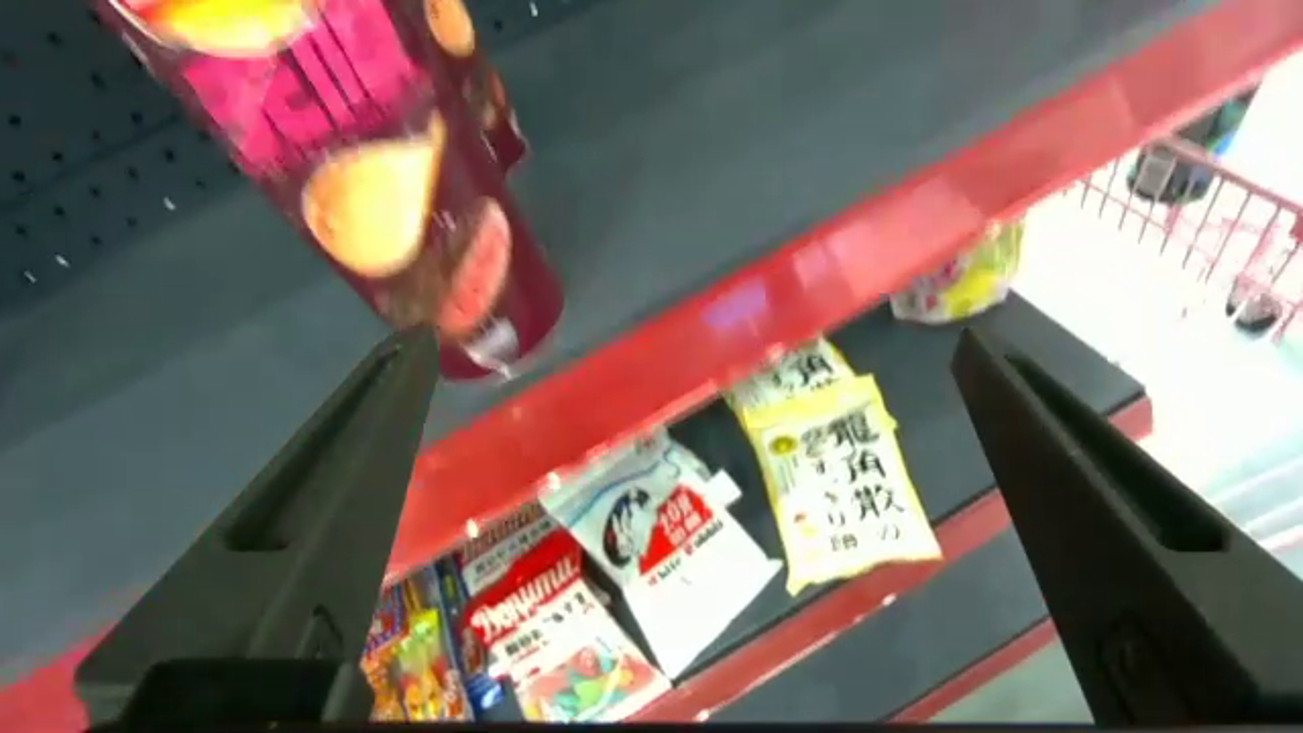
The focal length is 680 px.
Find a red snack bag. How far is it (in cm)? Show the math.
Position in the image: (585, 681)
Opposite edges: (510, 677), (607, 613)
Apparent span = √((607 − 510)² + (677 − 613)²) = 116 px
Real span ≈ 10.2 cm
Depth = focal length × real span / apparent span = 680 × 10.2 / 116 = 59.8 cm
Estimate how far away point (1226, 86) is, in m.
0.307
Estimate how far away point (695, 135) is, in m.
0.322
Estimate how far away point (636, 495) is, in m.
0.642
